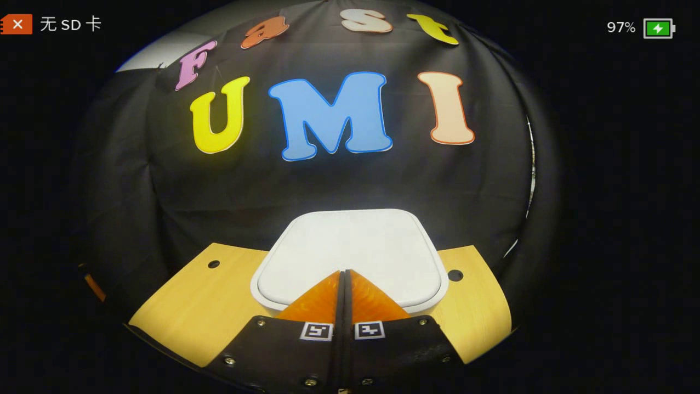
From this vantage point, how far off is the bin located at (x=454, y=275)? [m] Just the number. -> 0.409
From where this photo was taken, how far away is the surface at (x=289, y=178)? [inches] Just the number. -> 20.9
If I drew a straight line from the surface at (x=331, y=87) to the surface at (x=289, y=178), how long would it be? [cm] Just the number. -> 34.2
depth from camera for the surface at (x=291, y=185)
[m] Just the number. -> 0.540
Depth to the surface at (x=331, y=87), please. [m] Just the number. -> 0.412
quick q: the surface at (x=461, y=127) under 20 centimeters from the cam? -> no
